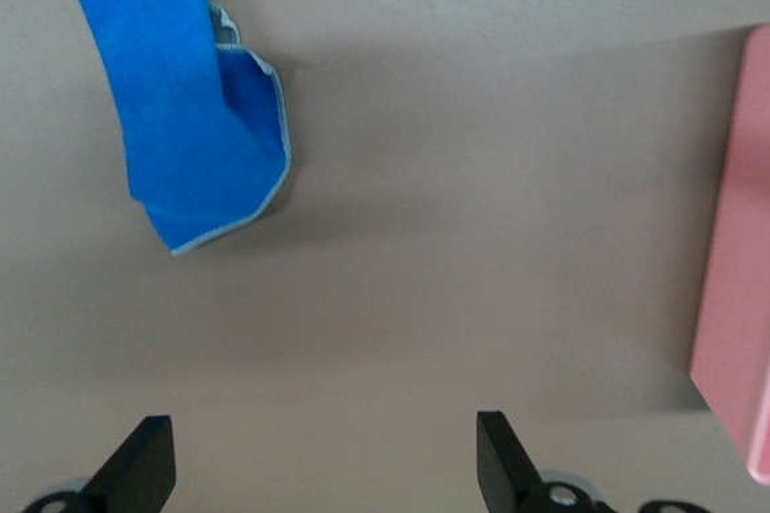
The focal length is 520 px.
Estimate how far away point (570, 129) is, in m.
0.384
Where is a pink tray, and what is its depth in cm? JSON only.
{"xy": [738, 353], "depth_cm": 37.8}
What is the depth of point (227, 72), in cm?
37.7
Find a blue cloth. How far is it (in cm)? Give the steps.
Pixel: (200, 107)
Edge pixels: (111, 87), (245, 49)
Size in pixels = sqrt((245 - 111)^2 + (87 - 49)^2) = 139 px
True size ≈ 10.2 cm
Distance = focal length * true size / size in pixels = 520 * 10.2 / 139 = 38.2 cm
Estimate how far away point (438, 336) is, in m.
0.460
